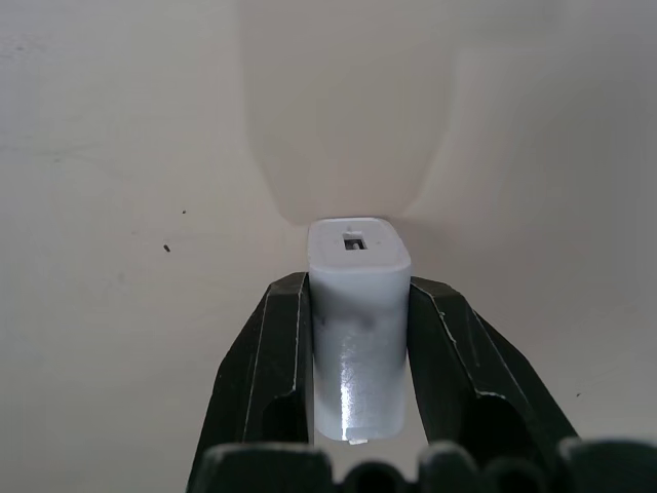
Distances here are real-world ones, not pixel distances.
(1) Distance between pixel (271, 63) and pixel (386, 187) please
Solution: 1.8 inches
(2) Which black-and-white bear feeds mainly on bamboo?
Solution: The giant panda
(3) Find the real distance, not the image one, between pixel (342, 357) and the white charger near (360, 328).
Solution: 0.3 inches
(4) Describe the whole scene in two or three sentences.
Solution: A black two-fingered gripper holds a small white, rounded block with a small rectangular port on its end, which looks like a charger. Behind it is a plain, pale surface with a few tiny dark specks. A soft shadow falls on the surface beyond the object.
(5) Compare pixel (445, 286) with pixel (208, 297): which one is closer to the camera?
Solution: pixel (445, 286)
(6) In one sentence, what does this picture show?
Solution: A close view of black gripper jaws holding a white, charger-like block over a plain pale surface.
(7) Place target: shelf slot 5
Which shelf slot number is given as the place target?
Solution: Slot 5
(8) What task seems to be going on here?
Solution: Gripping a small white object
